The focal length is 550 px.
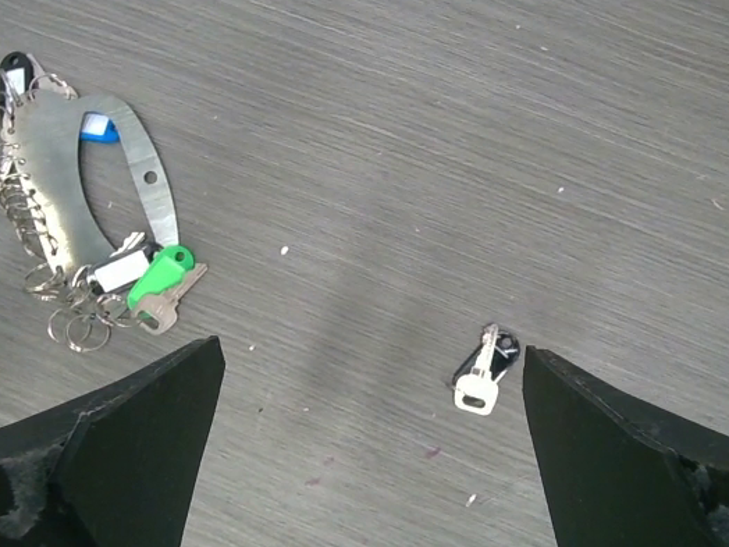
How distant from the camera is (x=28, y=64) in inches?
13.90

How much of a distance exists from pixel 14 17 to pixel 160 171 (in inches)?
5.69

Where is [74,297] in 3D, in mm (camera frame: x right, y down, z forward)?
(-177, 15, 336)

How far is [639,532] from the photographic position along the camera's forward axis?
0.266 ft

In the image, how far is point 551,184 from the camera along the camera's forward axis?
0.330m

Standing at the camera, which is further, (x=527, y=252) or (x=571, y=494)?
(x=527, y=252)

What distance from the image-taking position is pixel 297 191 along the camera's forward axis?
1.107ft

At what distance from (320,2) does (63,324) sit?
25.7 centimetres

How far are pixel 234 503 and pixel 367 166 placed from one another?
0.217 m

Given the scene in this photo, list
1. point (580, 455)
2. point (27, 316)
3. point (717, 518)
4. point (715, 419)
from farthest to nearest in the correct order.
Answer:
1. point (27, 316)
2. point (715, 419)
3. point (580, 455)
4. point (717, 518)

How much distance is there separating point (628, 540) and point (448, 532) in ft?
0.819

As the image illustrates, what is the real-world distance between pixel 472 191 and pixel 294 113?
12.0 centimetres

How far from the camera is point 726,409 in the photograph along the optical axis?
31.0 cm

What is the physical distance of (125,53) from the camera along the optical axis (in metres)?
0.353

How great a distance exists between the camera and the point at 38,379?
332 mm

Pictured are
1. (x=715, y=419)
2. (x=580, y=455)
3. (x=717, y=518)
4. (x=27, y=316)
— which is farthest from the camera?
(x=27, y=316)

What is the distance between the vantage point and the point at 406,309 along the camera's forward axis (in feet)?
1.069

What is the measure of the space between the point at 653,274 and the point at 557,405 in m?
0.243

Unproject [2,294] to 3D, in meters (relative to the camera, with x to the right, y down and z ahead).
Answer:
(-0.224, 0.013, 0.339)

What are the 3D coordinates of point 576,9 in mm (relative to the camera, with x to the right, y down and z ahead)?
(133, -166, 342)

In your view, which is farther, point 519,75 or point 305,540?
point 519,75

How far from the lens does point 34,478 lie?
0.230 ft
